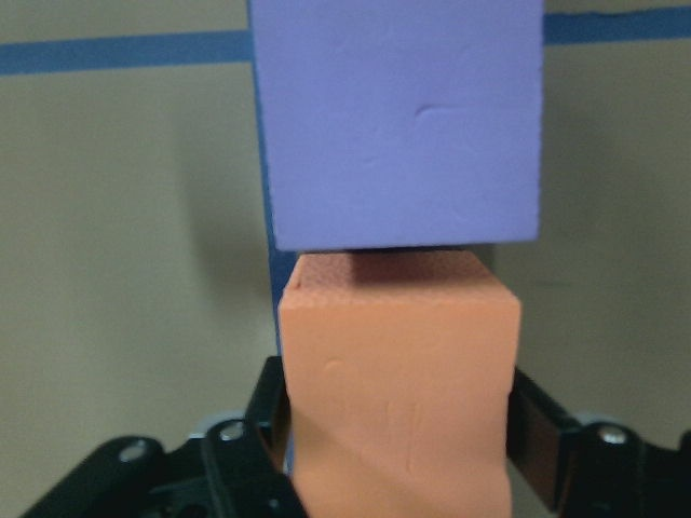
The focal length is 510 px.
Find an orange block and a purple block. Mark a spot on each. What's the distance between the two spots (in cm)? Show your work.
Orange block: pixel (402, 339), depth ≈ 12.6 cm
Purple block: pixel (402, 105), depth ≈ 10.6 cm
Difference across the image ≈ 5.3 cm
Depth difference = 12.6 - 10.6 = 2.0 cm
Distance = sqrt(difference across the image^2 + depth difference^2) = sqrt(5.3^2 + 2.0^2) = 5.7 cm
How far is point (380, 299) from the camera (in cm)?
12.5
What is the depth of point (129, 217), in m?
0.177
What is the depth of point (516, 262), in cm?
18.0
